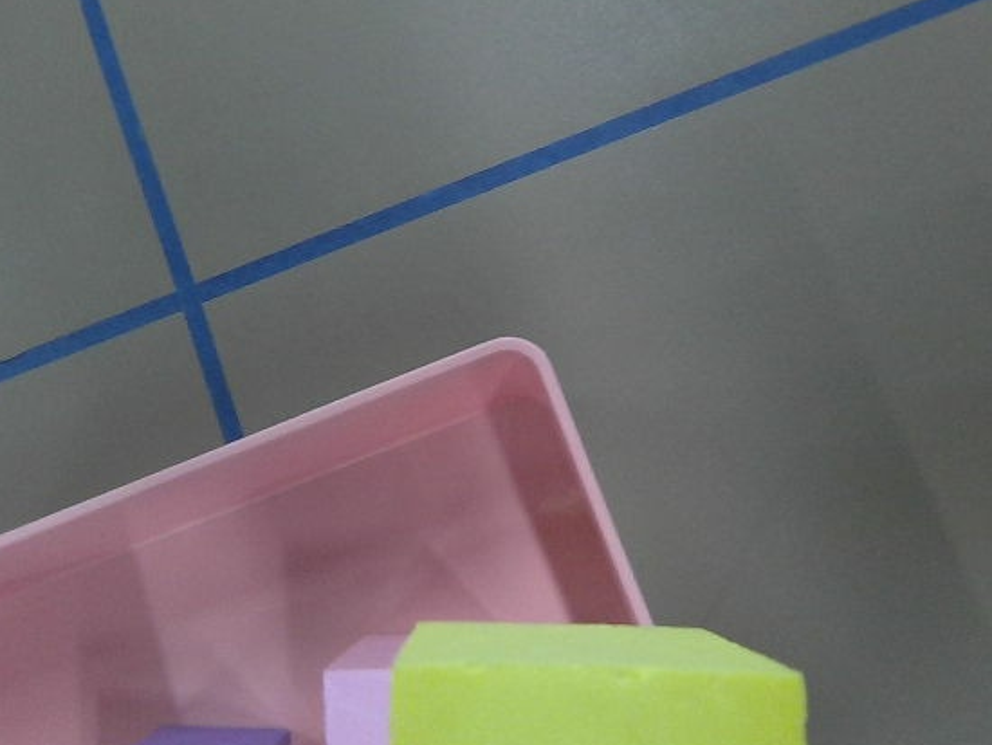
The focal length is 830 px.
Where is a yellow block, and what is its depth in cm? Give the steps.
Location: (596, 717)
Endpoints: (390, 719), (807, 719)
Span in pixels = 807 - 390 = 417 px
True span ≈ 5.9 cm
Depth = focal length × true span / span in pixels = 830 × 5.9 / 417 = 11.7 cm
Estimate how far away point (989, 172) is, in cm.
35.9
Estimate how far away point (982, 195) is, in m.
0.359
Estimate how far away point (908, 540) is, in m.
0.353
